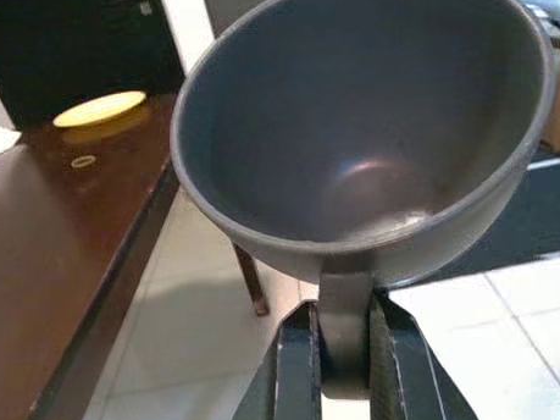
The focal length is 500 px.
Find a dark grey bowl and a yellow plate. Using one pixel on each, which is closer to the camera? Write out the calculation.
Dark grey bowl: at (358, 127), depth ≈ 16.9 cm
Yellow plate: at (103, 109), depth ≈ 111.5 cm
Depths: 16.9 < 111.5
Closer to the camera: dark grey bowl
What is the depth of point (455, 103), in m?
0.14
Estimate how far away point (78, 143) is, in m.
0.95
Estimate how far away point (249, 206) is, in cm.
15.4
